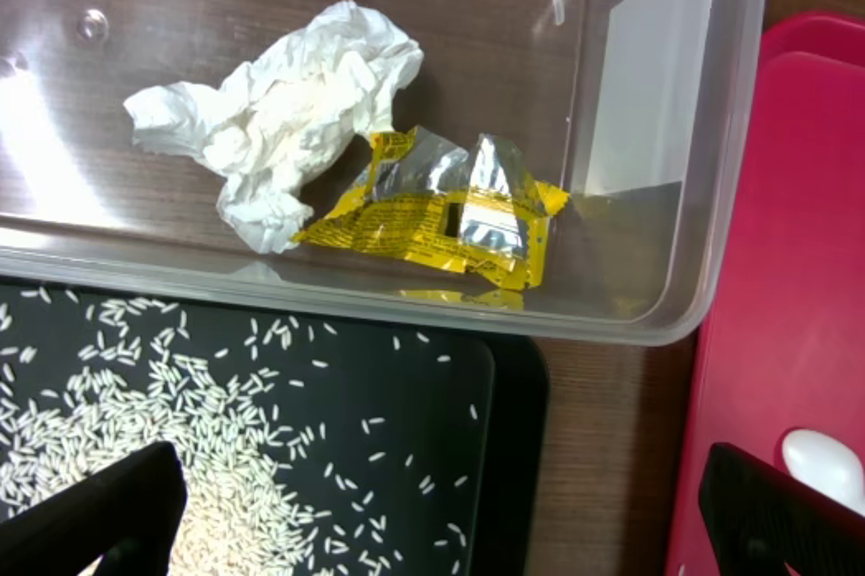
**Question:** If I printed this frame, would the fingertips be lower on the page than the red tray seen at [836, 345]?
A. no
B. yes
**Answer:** B. yes

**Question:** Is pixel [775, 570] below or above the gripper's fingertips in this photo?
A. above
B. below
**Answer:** B. below

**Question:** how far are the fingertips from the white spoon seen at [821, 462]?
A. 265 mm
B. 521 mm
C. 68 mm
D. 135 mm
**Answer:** A. 265 mm

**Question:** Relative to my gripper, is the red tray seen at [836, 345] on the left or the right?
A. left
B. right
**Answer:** B. right

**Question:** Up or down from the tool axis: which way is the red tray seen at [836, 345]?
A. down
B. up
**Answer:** A. down

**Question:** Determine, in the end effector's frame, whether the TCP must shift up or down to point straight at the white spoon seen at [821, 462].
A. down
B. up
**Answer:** A. down

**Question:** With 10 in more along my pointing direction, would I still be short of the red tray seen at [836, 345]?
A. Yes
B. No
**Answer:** B. No

